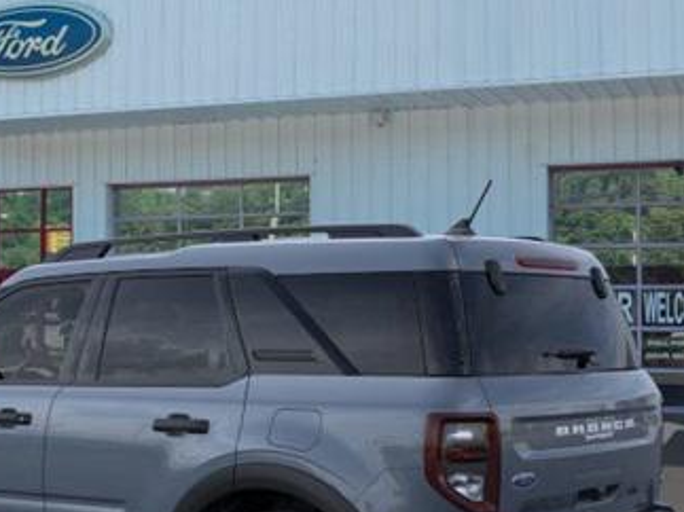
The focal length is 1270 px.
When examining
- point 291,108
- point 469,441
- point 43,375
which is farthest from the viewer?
point 291,108

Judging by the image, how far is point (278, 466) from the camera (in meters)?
4.64

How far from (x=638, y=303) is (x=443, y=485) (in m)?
14.9

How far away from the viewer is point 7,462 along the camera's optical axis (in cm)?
540

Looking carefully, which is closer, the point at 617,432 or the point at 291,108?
the point at 617,432

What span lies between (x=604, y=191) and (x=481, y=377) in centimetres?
1468

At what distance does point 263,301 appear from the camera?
500 centimetres

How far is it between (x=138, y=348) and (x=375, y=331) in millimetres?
1133

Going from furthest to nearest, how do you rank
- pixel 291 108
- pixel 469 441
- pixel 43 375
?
pixel 291 108, pixel 43 375, pixel 469 441

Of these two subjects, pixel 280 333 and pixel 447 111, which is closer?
pixel 280 333

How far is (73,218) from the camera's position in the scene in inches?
844

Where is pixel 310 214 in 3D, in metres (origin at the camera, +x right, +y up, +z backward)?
(-0.50, 0.64, -19.94)

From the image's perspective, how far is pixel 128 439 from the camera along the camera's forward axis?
16.6 ft

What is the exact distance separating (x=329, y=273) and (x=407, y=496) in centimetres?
95

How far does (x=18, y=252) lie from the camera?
21705 mm

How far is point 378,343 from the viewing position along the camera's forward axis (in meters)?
4.65

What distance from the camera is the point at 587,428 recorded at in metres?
4.84

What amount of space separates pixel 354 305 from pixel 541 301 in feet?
2.44

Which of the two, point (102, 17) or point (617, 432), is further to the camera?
point (102, 17)

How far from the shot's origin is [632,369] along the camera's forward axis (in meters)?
5.40

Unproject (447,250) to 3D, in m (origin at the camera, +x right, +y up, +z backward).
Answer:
(0.39, 0.02, -4.71)

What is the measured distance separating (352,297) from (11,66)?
1649 centimetres

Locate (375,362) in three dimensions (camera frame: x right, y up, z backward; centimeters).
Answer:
(12, -39, -463)
